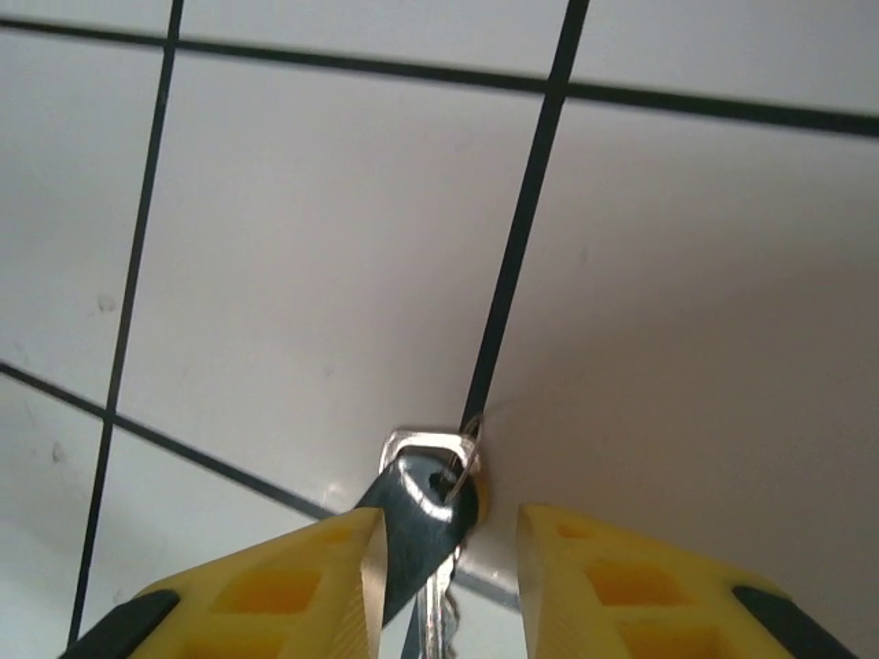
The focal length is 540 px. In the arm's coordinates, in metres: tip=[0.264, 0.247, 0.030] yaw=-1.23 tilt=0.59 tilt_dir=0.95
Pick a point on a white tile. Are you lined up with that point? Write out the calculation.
White tile: at (77, 103)
Going straight down, the gripper lands at: (481, 506)
Offset right in the picture: about -0.114 m
Offset up in the picture: about 0.102 m
Picture right, in the arm's axes = (cos(yaw), sin(yaw)) = (cos(-1.23), sin(-1.23)) = (0.334, -0.942)
Picture up, in the arm's axes = (-sin(yaw), cos(yaw)) = (0.942, 0.334)
Move = offset right * picture right + offset up * picture up = -0.114 * (0.334, -0.942) + 0.102 * (0.942, 0.334) = (0.058, 0.141) m
New position = tip + move = (0.264, 0.247) + (0.058, 0.141) = (0.322, 0.388) m
Distance to move = sqrt(0.058^2 + 0.141^2) = 0.152 m
Lined up (within 0.02 m)? 0.152 >= 0.02, so no
